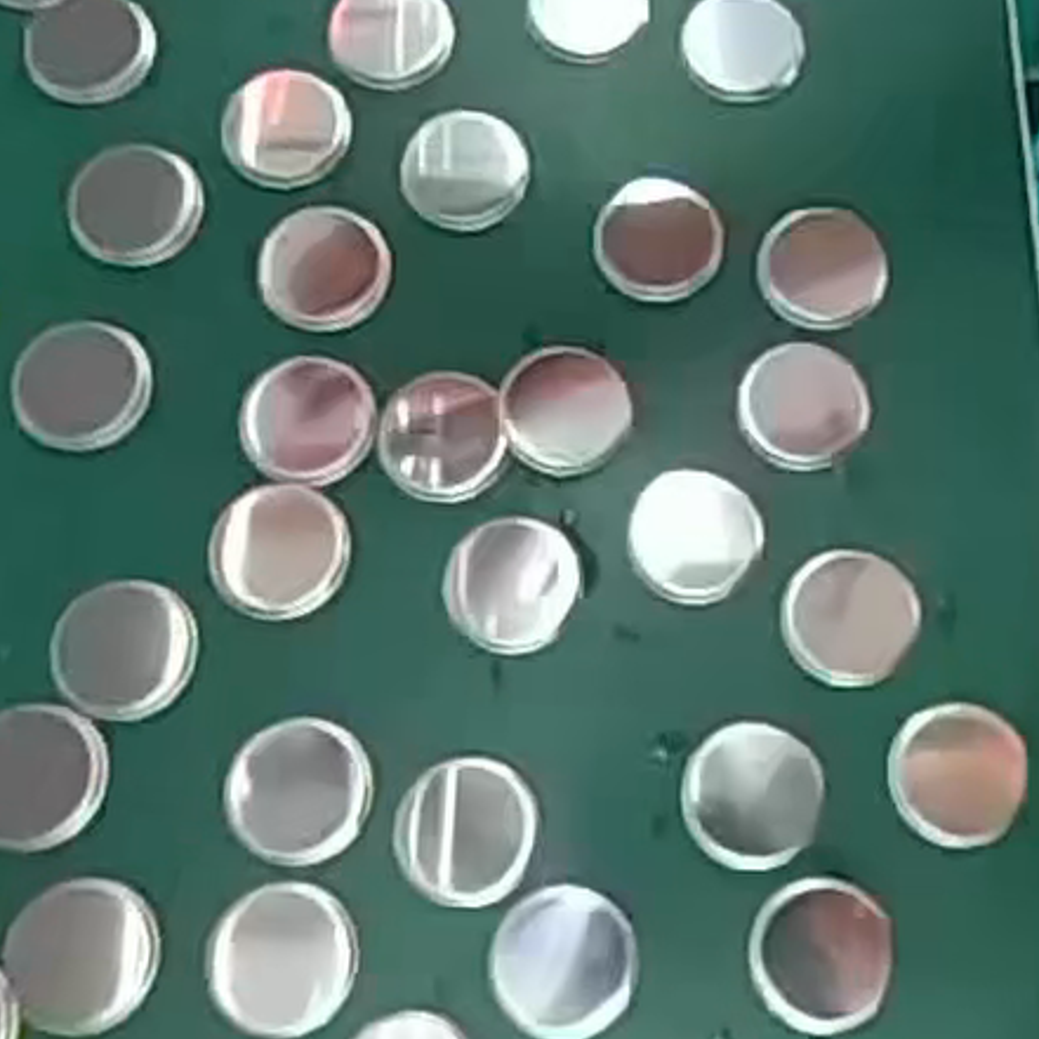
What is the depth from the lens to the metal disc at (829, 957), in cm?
35.2
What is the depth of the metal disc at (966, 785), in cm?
36.5
